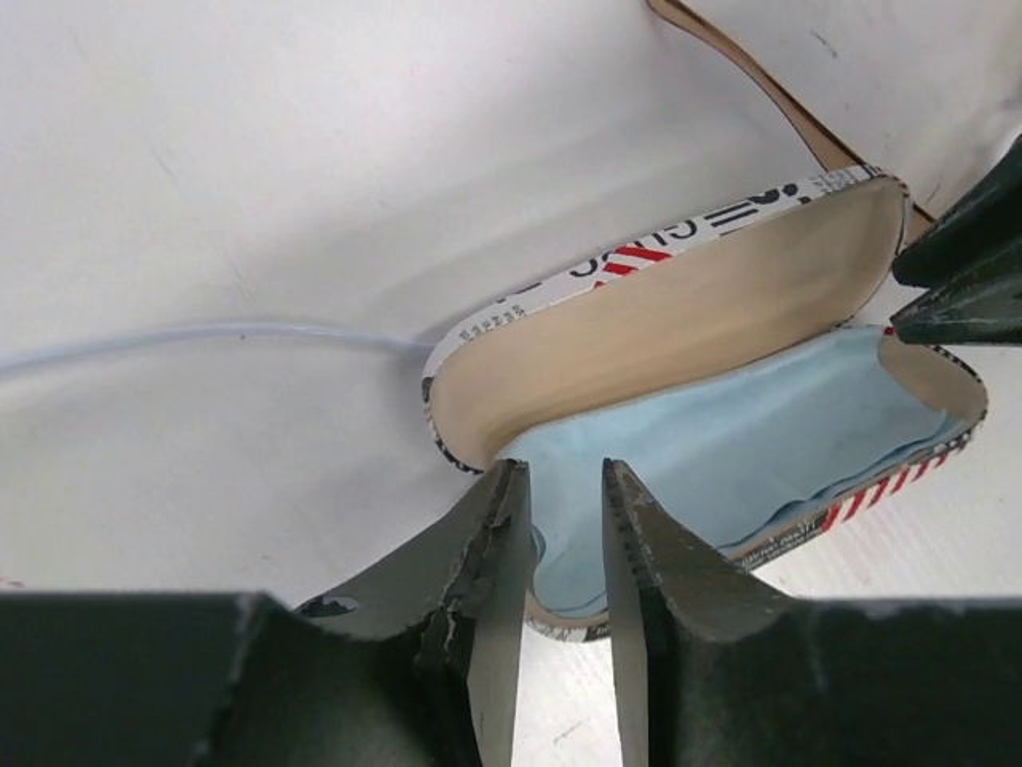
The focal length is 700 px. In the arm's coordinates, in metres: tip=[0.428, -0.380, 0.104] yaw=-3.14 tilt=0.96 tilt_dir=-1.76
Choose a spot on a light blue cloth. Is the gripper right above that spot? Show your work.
Light blue cloth: at (748, 443)
Going straight down, the gripper lands at: (506, 460)
Error right in the picture: about 0.072 m
Error up in the picture: about 0.006 m
Picture right, in the arm's axes = (cos(yaw), sin(yaw)) = (cos(-3.14), sin(-3.14)) = (-1.000, -0.002)
Picture up, in the arm's axes = (-sin(yaw), cos(yaw)) = (0.002, -1.000)
Move = error right * picture right + error up * picture up = 0.072 * (-1.000, -0.002) + 0.006 * (0.002, -1.000) = (-0.072, -0.006) m
Target = tip + move = (0.428, -0.380) + (-0.072, -0.006) = (0.356, -0.386) m
Distance to move = sqrt((-0.072)^2 + (-0.006)^2) = 0.072 m
Lined up (within 0.02 m)? 0.072 >= 0.02, so no
